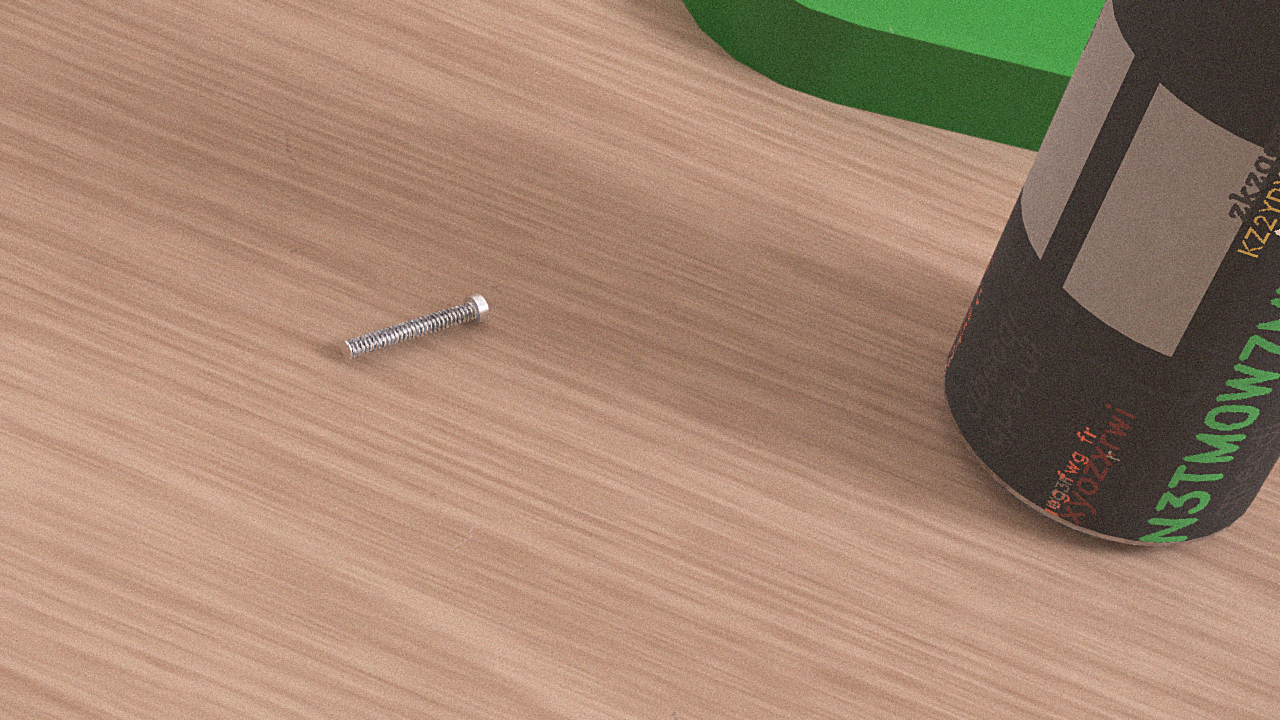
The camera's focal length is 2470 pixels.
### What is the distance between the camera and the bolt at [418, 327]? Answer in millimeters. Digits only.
373

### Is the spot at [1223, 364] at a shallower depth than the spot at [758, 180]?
yes

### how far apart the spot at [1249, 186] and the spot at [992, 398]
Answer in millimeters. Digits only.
60

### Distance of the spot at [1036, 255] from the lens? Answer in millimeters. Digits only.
360

